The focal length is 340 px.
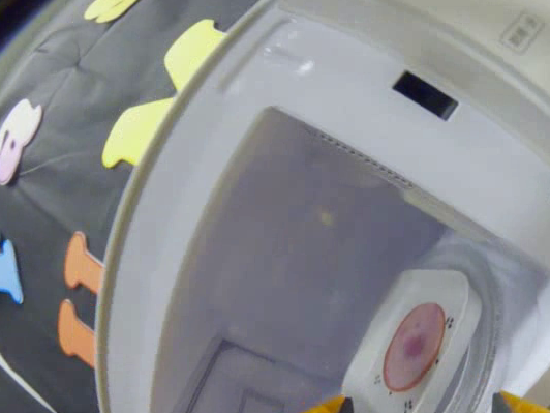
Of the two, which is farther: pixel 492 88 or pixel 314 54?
pixel 314 54

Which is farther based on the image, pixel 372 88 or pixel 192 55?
pixel 192 55

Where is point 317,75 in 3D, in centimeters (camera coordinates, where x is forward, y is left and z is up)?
(10.7, -1.0, 5.1)

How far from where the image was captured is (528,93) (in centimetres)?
7.6

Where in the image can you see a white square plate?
(415, 351)

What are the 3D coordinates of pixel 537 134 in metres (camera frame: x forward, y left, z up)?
(0.087, -0.086, 0.034)

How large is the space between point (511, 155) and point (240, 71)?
0.343 ft

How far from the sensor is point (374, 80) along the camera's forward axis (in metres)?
0.10

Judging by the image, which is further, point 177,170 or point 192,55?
point 192,55

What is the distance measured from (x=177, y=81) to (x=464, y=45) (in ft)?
1.95

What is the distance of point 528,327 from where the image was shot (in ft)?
0.43

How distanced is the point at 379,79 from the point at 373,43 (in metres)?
0.01

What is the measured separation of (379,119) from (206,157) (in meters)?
0.06

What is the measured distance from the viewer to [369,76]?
10.4cm

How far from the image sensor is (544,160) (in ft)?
0.31

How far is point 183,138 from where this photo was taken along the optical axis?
11.9cm

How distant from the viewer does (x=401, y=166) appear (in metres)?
0.11

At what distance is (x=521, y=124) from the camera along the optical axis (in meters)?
0.09

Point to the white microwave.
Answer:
[465, 4]
